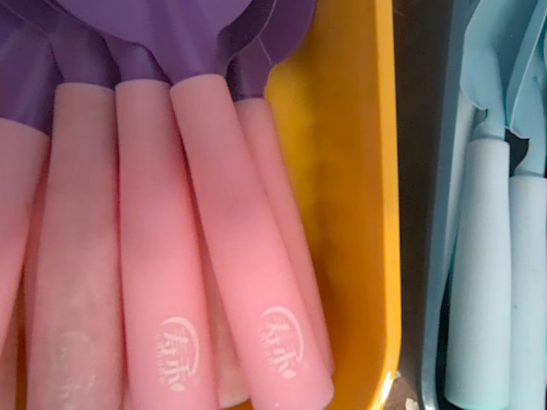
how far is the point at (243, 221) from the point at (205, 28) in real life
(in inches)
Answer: Roughly 2 inches
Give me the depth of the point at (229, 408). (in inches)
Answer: Roughly 7 inches
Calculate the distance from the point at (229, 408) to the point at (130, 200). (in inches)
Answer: Roughly 3 inches
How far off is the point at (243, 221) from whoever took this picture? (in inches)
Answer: Roughly 6 inches
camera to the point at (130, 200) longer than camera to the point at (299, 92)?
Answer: Nope
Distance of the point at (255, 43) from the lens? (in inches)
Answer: Roughly 7 inches
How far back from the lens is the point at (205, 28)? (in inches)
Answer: Roughly 6 inches
